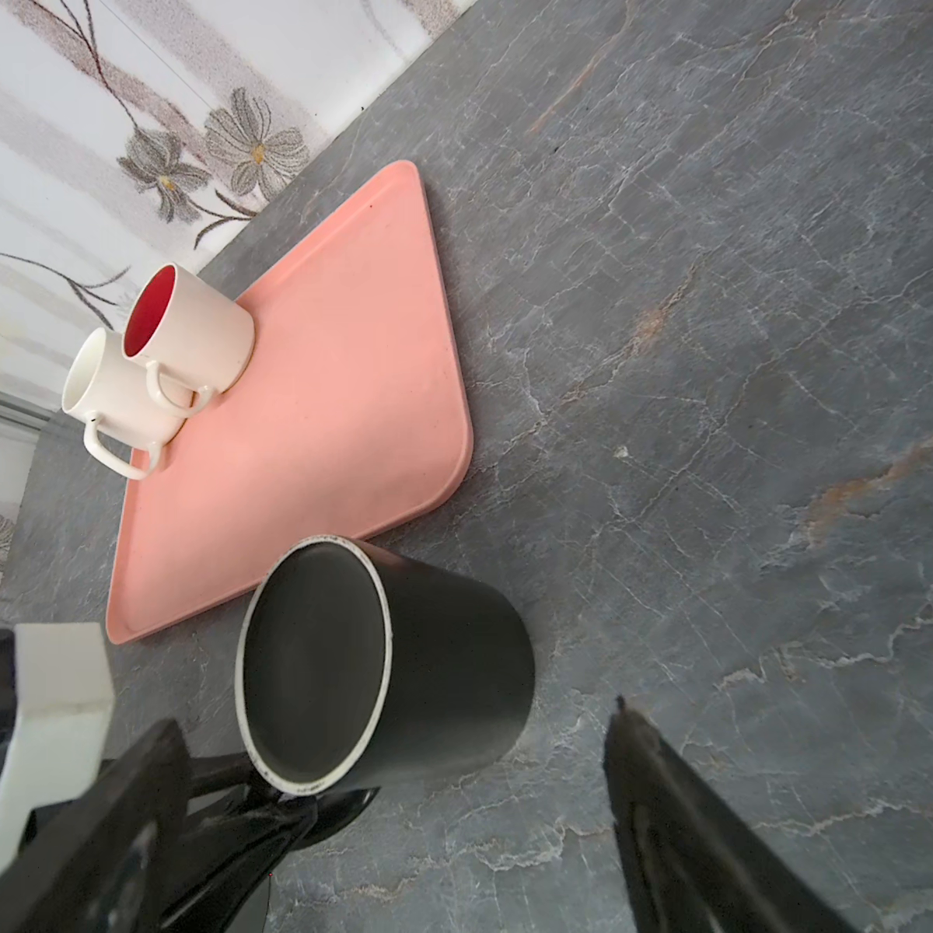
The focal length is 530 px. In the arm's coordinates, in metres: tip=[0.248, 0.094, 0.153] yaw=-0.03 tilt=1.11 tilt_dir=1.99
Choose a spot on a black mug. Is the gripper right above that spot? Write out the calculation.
Black mug: pixel (386, 652)
Going straight down, the gripper lands at: (648, 741)
Gap right in the picture ~ -0.045 m
Gap up in the picture ~ 0.024 m
Picture right, in the arm's axes = (cos(yaw), sin(yaw)) = (cos(-0.03), sin(-0.03)) = (1.000, -0.030)
Picture up, in the arm's axes = (-sin(yaw), cos(yaw)) = (0.030, 1.000)
Move = gap right * picture right + gap up * picture up = -0.045 * (1.000, -0.030) + 0.024 * (0.030, 1.000) = (-0.044, 0.025) m
Goal = tip + move = (0.248, 0.094) + (-0.044, 0.025) = (0.204, 0.119) m
Distance to move = sqrt((-0.044)**2 + 0.025**2) = 0.051 m
Lined up (within 0.02 m)? 0.051 >= 0.02, so no
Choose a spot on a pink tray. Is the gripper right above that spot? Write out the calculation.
Pink tray: pixel (334, 445)
Going straight down, the gripper lands at: (648, 741)
Gap right in the picture ~ -0.163 m
Gap up in the picture ~ 0.165 m
Picture right, in the arm's axes = (cos(yaw), sin(yaw)) = (cos(-0.03), sin(-0.03)) = (1.000, -0.030)
Picture up, in the arm's axes = (-sin(yaw), cos(yaw)) = (0.030, 1.000)
Move = gap right * picture right + gap up * picture up = -0.163 * (1.000, -0.030) + 0.165 * (0.030, 1.000) = (-0.158, 0.170) m
Goal = tip + move = (0.248, 0.094) + (-0.158, 0.170) = (0.090, 0.264) m
Distance to move = sqrt((-0.158)**2 + 0.170**2) = 0.232 m
Lined up (within 0.02 m)? 0.232 >= 0.02, so no
